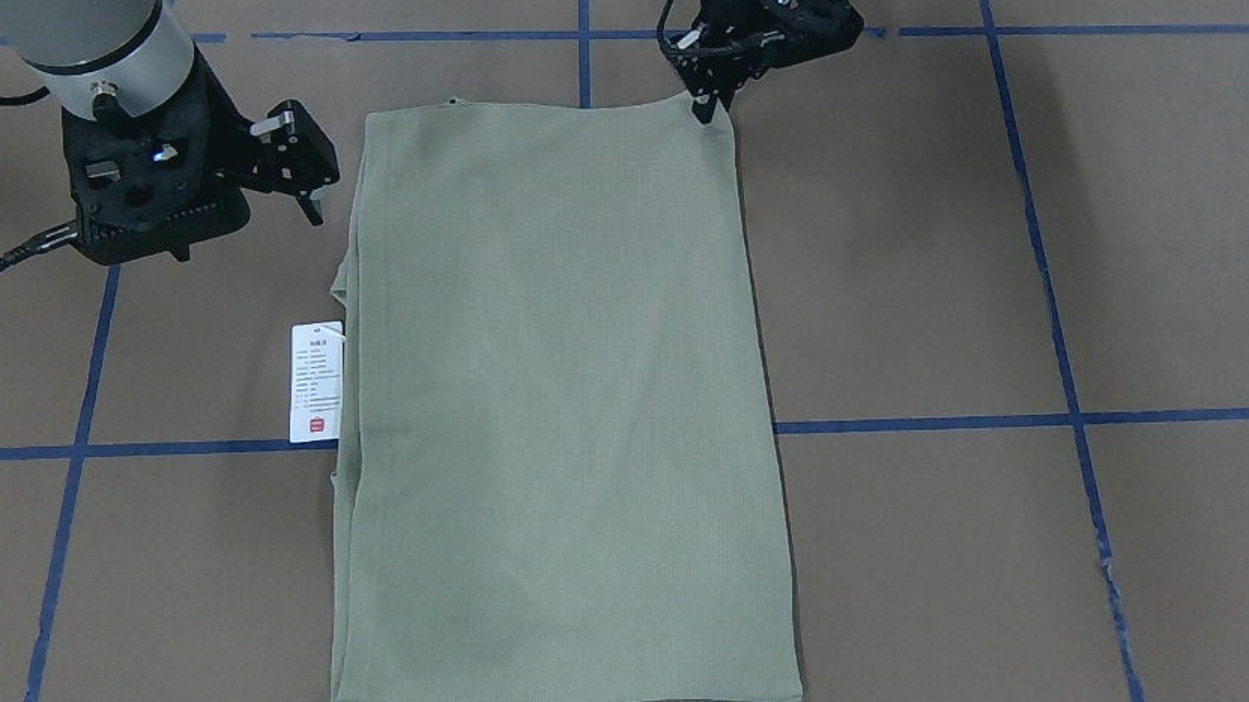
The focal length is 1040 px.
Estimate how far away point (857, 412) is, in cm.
85.2
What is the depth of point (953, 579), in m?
0.800
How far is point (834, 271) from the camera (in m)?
0.906
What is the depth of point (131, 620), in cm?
76.0
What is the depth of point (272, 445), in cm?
81.7
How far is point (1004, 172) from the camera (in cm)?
96.1
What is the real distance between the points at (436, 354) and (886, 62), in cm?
51.2
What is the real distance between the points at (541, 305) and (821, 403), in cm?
24.6
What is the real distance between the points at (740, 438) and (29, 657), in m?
0.544
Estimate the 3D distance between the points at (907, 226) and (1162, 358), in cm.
24.1
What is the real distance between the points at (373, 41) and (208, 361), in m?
0.336
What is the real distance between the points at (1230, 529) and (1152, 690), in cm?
15.0
